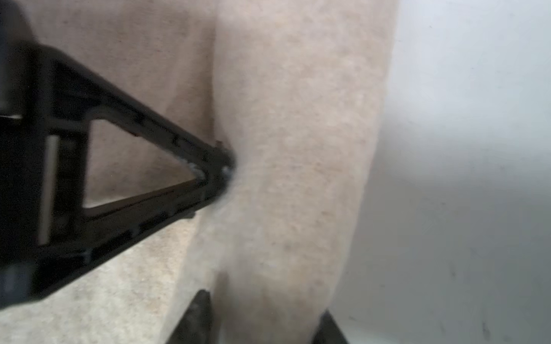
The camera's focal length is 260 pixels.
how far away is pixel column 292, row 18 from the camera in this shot 109 mm
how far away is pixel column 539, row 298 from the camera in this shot 163 mm
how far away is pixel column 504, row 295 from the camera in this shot 162 mm
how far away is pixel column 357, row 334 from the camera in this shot 154 mm
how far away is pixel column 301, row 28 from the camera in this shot 108 mm
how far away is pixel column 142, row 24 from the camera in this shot 142 mm
